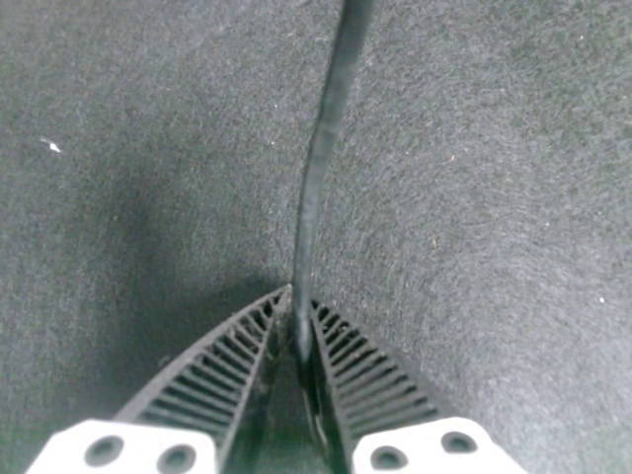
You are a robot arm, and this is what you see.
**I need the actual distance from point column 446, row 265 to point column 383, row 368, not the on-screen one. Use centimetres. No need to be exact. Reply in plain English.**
Between point column 446, row 265 and point column 383, row 368, the distance is 6 centimetres.

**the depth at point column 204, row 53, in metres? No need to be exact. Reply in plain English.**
The distance between the lens and point column 204, row 53 is 0.18 metres.

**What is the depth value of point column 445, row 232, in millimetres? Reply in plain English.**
Point column 445, row 232 is at a depth of 148 millimetres.

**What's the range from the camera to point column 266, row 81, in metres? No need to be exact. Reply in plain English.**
The distance between the lens and point column 266, row 81 is 0.17 metres.

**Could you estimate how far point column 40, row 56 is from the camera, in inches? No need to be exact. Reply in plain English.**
The distance between the lens and point column 40, row 56 is 8 inches.

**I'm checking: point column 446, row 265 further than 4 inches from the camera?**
yes

